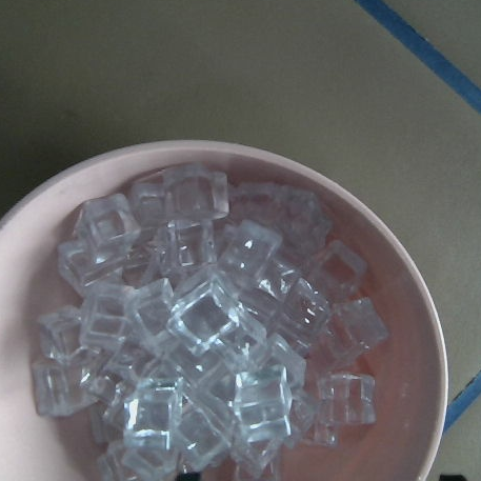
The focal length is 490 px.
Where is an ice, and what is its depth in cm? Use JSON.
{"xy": [346, 394], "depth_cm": 25.1}
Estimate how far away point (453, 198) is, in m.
0.288
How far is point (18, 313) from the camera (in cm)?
22.8
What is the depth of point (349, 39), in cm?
27.4
